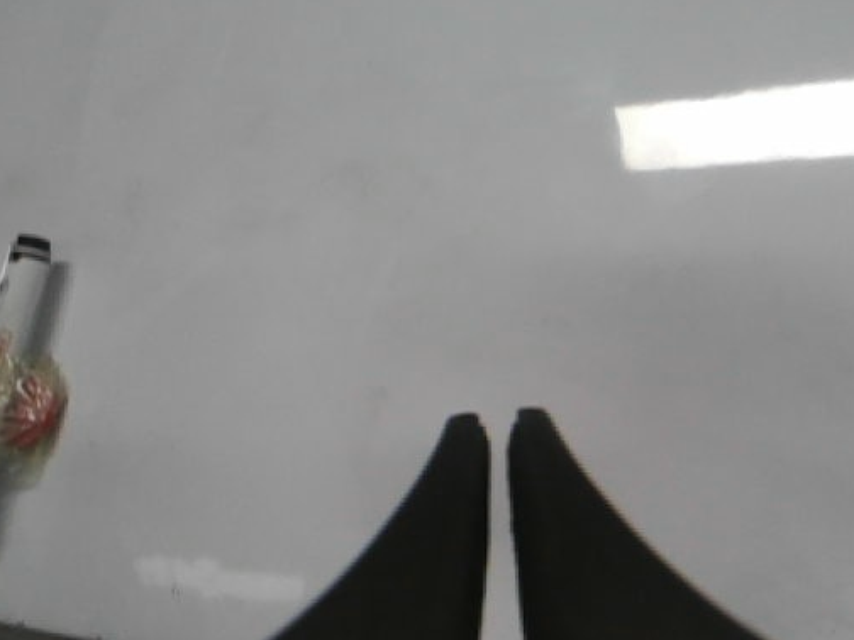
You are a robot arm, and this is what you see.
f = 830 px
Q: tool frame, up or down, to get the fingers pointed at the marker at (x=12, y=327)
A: In the end effector's frame, the vertical direction toward the marker at (x=12, y=327) is down.
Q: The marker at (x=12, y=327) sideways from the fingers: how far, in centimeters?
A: Relative to the jaws, the side-to-side position of the marker at (x=12, y=327) is 19.7 centimeters to the left.
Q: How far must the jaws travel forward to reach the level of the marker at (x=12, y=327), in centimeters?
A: In the pointing direction, the distance still to close between the jaws and the marker at (x=12, y=327) is 21.1 centimeters.
